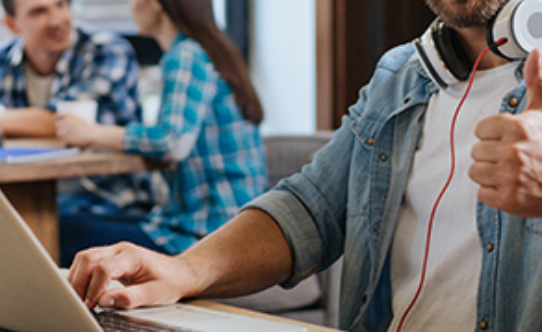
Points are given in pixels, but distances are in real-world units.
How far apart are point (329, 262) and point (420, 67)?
28 cm

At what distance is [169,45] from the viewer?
3417 millimetres

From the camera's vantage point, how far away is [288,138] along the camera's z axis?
3.45m

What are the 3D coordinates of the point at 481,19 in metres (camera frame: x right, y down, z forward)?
(0.25, -0.18, 1.50)

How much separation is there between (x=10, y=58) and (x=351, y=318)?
2.55 m

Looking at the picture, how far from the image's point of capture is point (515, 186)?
1.05 m

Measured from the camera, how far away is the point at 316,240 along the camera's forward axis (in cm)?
158

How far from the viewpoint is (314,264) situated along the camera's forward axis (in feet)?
5.17

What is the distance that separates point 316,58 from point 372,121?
297cm

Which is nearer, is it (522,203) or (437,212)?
(522,203)

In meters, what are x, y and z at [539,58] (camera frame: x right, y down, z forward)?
(0.25, -0.10, 1.15)

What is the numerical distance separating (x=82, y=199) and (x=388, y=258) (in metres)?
2.31

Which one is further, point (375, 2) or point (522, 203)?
point (375, 2)

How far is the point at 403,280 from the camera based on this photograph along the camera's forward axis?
1.51 metres

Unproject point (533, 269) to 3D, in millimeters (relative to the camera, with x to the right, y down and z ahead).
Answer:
(283, 112, 1336)

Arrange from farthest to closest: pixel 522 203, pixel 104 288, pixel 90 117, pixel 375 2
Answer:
pixel 375 2
pixel 90 117
pixel 104 288
pixel 522 203

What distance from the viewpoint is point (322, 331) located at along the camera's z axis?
3.94 feet

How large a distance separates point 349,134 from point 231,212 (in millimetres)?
1622

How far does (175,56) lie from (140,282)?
194 centimetres

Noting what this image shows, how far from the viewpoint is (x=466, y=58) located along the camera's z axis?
5.10ft

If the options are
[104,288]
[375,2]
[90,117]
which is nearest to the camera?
[104,288]

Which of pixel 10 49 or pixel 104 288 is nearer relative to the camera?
pixel 104 288

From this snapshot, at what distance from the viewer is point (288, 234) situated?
5.09 ft
